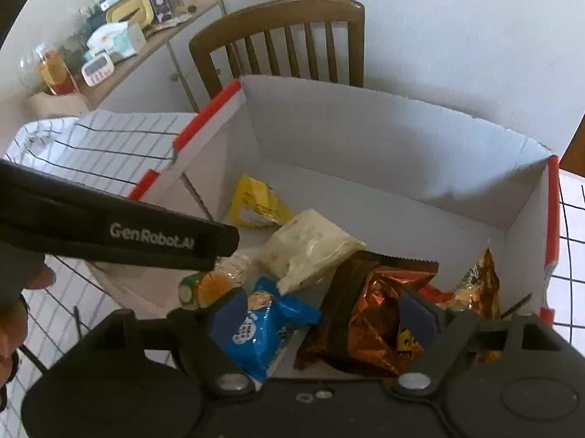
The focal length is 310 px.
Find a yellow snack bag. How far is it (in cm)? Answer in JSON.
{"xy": [256, 205], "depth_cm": 26.0}
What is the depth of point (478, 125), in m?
0.194
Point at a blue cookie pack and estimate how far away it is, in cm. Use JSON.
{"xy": [272, 315], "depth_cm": 20.1}
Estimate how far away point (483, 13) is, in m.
0.639
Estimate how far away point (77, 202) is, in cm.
6.4
